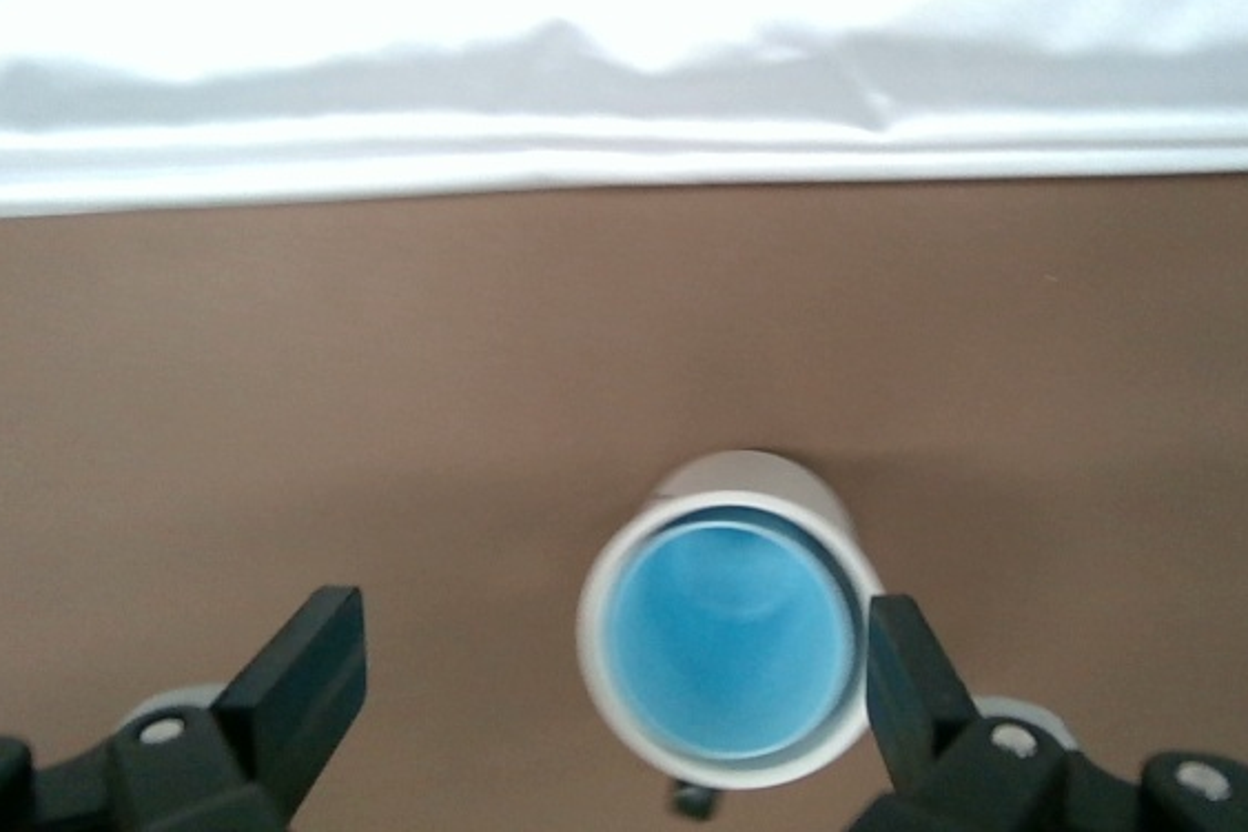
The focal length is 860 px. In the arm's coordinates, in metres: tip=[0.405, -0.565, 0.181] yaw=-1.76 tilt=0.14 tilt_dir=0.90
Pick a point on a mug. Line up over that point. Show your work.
Mug: at (721, 482)
Spot straight below the gripper: (679, 502)
Error right in the picture ≈ 0.011 m
Error up in the picture ≈ 0.001 m
Picture right, in the arm's axes = (cos(yaw), sin(yaw)) = (cos(-1.76), sin(-1.76)) = (-0.188, -0.982)
Picture up, in the arm's axes = (-sin(yaw), cos(yaw)) = (0.982, -0.188)
Move = error right · picture right + error up · picture up = 0.011 · (-0.188, -0.982) + 0.001 · (0.982, -0.188) = (-0.001, -0.011) m
Target = tip + move = (0.405, -0.565) + (-0.001, -0.011) = (0.404, -0.576) m
Distance to move = √((-0.001)² + (-0.011)²) = 0.011 m
Lined up before the move (within 0.02 m)? 0.011 < 0.02, so yes
